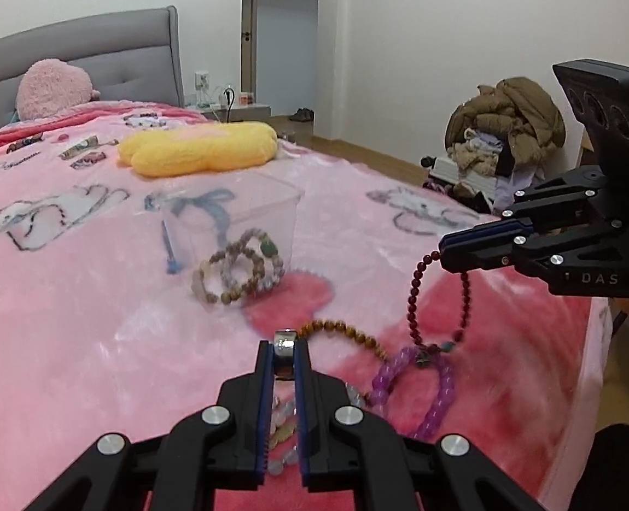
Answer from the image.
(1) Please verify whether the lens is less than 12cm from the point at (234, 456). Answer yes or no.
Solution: Yes.
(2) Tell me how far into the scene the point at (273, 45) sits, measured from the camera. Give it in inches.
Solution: 134.0in or so.
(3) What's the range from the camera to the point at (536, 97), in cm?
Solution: I'd estimate 129.2cm.
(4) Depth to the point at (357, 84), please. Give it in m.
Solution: The camera is 2.483m from the point at (357, 84).
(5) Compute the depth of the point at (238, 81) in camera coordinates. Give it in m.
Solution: Roughly 2.038m.
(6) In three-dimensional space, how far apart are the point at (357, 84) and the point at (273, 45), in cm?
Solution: Best guess: 164.5cm.
